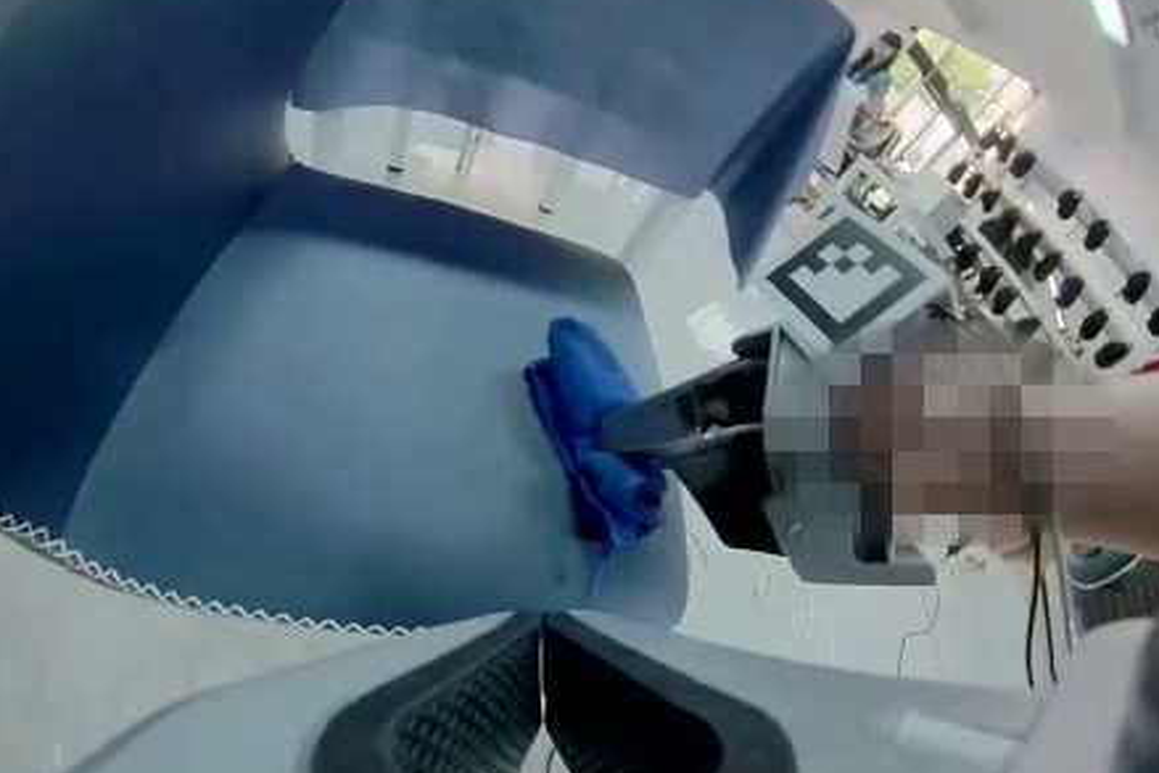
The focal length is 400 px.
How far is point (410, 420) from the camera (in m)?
0.243
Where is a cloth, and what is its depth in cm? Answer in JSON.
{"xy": [590, 436], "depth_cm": 24.4}
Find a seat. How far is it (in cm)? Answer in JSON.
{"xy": [328, 415], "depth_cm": 22.2}
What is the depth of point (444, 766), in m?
0.064
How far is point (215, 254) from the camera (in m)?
0.230
